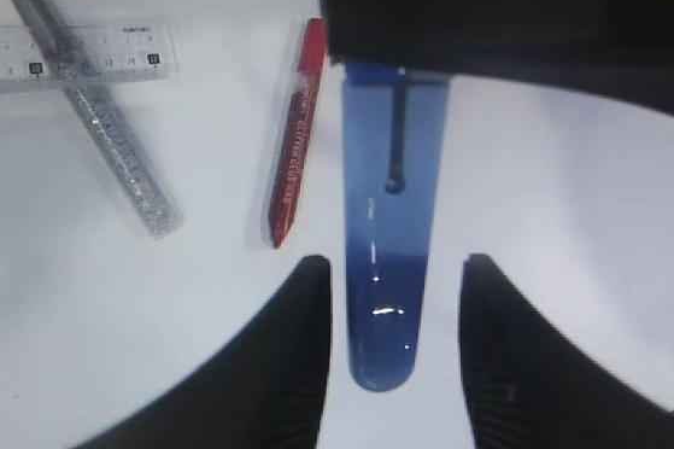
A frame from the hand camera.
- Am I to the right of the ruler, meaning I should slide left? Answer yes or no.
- Yes
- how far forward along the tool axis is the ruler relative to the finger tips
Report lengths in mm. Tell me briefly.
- Estimated 181mm.
